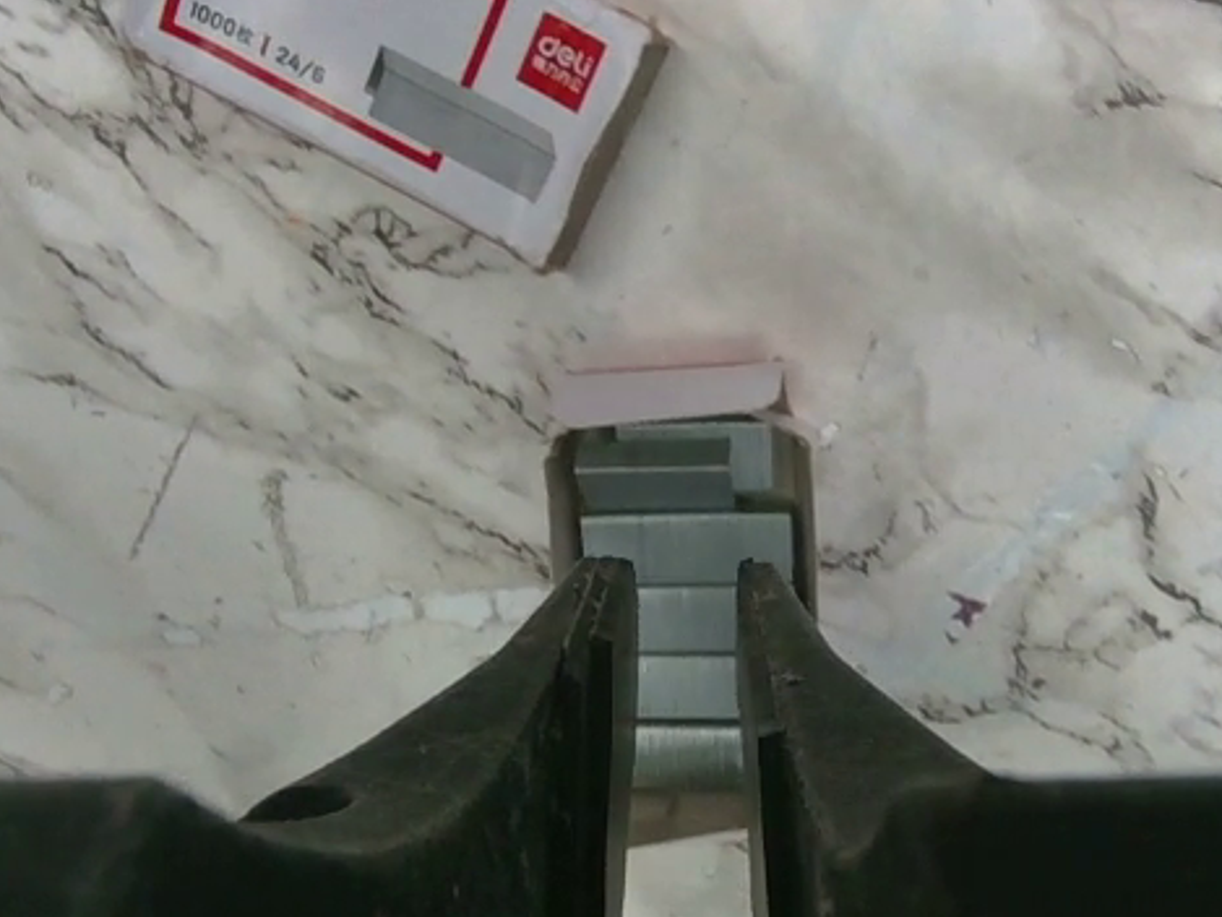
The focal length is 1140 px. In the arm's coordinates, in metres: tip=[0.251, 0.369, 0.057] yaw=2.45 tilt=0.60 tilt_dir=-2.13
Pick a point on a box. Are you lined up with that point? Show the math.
Box: at (321, 1)
Going straight down, the gripper lands at: (708, 506)
Offset right in the image: about -0.051 m
Offset up in the image: about 0.074 m
Image right, in the arm's axes = (cos(yaw), sin(yaw)) = (cos(2.45), sin(2.45)) = (-0.770, 0.638)
Image up, in the arm's axes = (-sin(yaw), cos(yaw)) = (-0.638, -0.770)
Move = offset right * image right + offset up * image up = -0.051 * (-0.770, 0.638) + 0.074 * (-0.638, -0.770) = (-0.008, -0.090) m
Target = tip + move = (0.251, 0.369) + (-0.008, -0.090) = (0.243, 0.279) m
Length of the move = sqrt((-0.008)^2 + (-0.090)^2) = 0.090 m
Lined up (within 0.02 m)? 0.090 >= 0.02, so no
